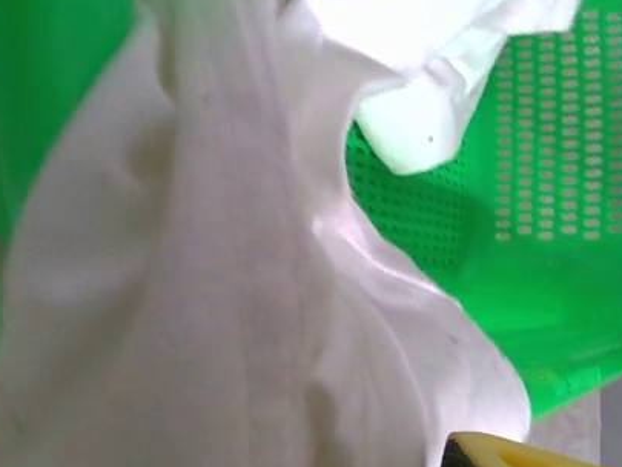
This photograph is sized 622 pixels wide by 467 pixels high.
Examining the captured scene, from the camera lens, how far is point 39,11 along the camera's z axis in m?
0.094

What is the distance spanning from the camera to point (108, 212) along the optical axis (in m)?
0.076

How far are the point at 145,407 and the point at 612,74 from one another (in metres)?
0.367

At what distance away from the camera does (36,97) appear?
92 millimetres

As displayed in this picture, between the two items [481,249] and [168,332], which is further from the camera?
[481,249]

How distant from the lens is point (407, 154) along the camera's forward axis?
28.6cm

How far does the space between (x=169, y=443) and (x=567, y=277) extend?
33.0cm

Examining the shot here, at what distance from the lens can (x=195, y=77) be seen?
82mm

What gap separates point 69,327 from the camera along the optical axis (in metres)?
0.069

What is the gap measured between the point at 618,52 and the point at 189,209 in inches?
14.03

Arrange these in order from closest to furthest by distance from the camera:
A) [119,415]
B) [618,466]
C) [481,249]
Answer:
[119,415]
[481,249]
[618,466]

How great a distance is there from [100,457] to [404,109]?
227mm

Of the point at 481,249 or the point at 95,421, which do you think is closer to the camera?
the point at 95,421

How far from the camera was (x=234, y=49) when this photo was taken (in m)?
0.084

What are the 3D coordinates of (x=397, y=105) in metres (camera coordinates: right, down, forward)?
(0.036, -0.055, 0.263)

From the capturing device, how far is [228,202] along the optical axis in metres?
0.075

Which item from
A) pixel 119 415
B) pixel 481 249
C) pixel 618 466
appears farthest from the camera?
pixel 618 466

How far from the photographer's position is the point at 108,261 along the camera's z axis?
2.87 inches

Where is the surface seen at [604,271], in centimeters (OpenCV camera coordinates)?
(16.1, 2.1, 34.6)

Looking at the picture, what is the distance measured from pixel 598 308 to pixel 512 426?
0.230 m

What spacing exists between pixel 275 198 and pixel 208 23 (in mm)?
29

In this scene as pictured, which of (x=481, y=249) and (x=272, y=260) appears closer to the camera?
(x=272, y=260)

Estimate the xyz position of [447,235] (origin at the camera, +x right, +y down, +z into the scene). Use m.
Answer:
(0.078, 0.001, 0.354)
